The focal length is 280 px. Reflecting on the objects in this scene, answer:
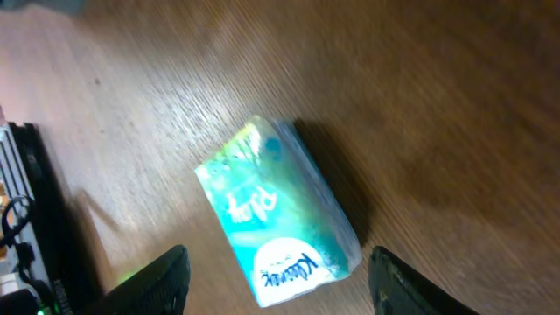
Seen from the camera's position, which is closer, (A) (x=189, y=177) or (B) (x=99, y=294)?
(A) (x=189, y=177)

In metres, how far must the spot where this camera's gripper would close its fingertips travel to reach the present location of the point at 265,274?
0.037

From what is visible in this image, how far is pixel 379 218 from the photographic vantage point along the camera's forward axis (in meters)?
0.127

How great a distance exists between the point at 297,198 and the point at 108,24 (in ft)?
0.763

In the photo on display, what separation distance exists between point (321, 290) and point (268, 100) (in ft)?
0.337

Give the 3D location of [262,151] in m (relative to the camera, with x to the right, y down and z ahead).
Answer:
(-0.007, -0.002, 0.125)

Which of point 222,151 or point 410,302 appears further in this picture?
point 222,151

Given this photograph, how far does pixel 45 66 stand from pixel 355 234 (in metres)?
0.361

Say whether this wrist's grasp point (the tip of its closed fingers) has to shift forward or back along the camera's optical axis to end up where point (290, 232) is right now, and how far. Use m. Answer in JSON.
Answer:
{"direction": "forward", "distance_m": 0.023}

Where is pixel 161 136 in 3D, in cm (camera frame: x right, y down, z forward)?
(-8.4, -1.5, 20.4)

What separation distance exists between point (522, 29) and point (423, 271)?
0.099m

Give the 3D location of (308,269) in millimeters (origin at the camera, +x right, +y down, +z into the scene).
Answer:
(13, 46, 116)

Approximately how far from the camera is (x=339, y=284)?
0.137 m

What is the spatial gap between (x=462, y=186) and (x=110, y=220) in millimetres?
256

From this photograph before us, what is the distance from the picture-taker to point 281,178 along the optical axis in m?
0.121

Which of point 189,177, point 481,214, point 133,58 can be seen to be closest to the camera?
point 481,214

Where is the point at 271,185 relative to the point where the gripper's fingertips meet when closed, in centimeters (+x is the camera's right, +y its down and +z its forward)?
(-0.2, -2.3, 2.7)

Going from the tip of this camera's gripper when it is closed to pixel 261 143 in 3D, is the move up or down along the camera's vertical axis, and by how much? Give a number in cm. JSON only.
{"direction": "up", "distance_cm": 4.1}

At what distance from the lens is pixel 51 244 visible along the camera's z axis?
26.1 centimetres

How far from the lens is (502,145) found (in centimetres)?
10.3

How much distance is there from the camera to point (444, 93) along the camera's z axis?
113mm

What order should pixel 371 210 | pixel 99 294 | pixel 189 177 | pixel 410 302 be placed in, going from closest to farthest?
1. pixel 410 302
2. pixel 371 210
3. pixel 189 177
4. pixel 99 294

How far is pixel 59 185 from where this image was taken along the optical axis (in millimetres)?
292

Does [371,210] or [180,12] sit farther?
[180,12]

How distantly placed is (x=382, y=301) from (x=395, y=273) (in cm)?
1.5

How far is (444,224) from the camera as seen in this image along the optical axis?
11.4 cm

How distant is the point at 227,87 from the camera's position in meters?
0.171
